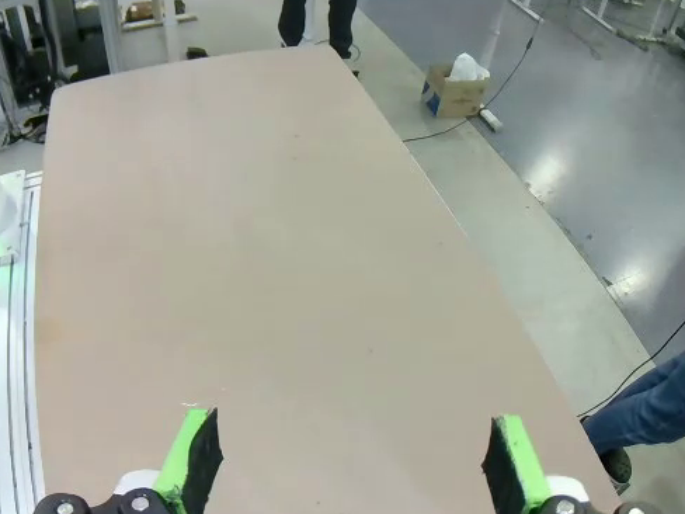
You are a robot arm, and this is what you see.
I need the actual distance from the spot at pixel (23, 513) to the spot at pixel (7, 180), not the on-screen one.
68.8 centimetres

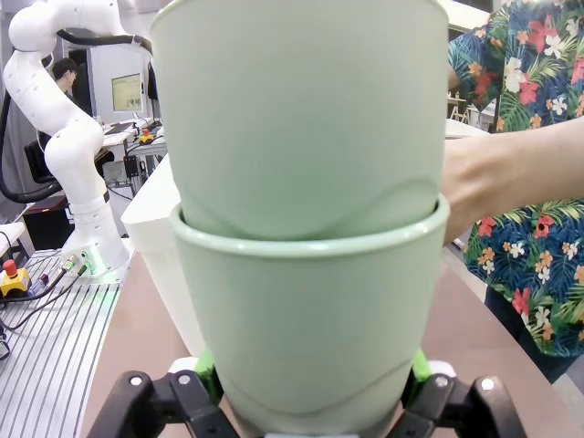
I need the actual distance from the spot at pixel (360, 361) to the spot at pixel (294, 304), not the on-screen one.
2.6 centimetres

